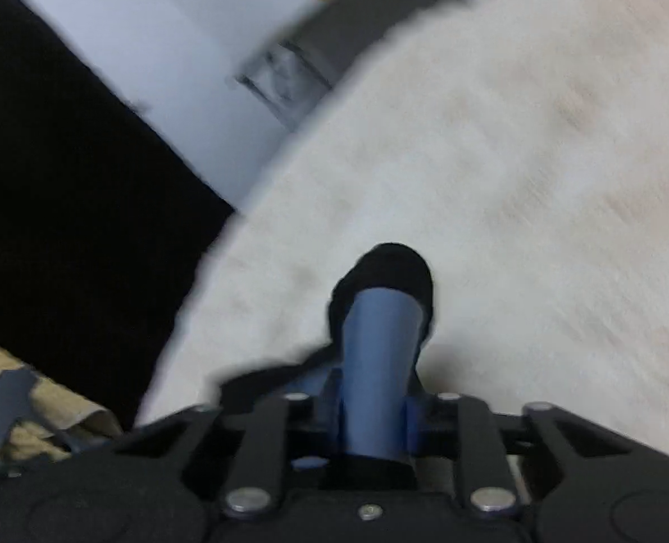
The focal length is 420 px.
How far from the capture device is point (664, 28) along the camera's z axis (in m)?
0.198

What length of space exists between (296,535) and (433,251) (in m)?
0.221

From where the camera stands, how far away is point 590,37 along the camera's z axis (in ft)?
0.808

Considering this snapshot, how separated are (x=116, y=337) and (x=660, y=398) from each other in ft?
5.322

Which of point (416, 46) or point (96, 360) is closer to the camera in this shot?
point (416, 46)

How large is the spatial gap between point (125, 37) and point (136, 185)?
0.885m

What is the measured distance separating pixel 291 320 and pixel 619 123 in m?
0.282

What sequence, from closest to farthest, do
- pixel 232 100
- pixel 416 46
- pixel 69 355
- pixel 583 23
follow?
pixel 583 23 → pixel 416 46 → pixel 69 355 → pixel 232 100

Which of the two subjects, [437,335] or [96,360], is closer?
[437,335]

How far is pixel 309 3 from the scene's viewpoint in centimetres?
160.1

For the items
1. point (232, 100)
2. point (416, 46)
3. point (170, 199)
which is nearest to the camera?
point (416, 46)

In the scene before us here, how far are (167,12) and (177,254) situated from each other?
1.365 meters

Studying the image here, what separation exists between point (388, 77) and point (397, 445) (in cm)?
65.9

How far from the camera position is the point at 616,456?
0.187 ft

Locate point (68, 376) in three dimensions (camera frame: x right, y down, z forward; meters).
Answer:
(-0.978, 0.369, 1.269)

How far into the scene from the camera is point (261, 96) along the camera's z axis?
1622 mm

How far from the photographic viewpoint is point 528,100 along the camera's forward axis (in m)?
0.270

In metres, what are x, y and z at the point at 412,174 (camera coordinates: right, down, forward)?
(0.063, -0.080, 0.332)

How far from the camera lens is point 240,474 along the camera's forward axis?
2.53 inches

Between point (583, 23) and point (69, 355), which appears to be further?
point (69, 355)

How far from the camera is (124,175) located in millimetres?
1488

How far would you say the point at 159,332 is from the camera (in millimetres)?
1526

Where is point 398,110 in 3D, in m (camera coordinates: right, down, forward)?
(0.072, -0.190, 0.461)
